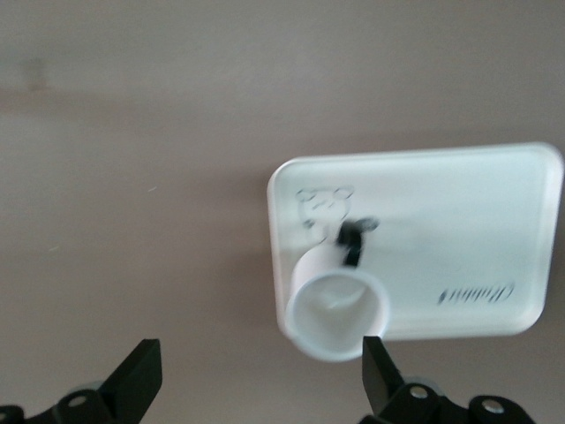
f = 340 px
Could you tell me how far to the left or right the cup at (338, 305) is from the fingers?
right by 7.3 centimetres
How far ahead, along the approach direction, is the cup at (338, 305) from the gripper fingers?
23.6 centimetres
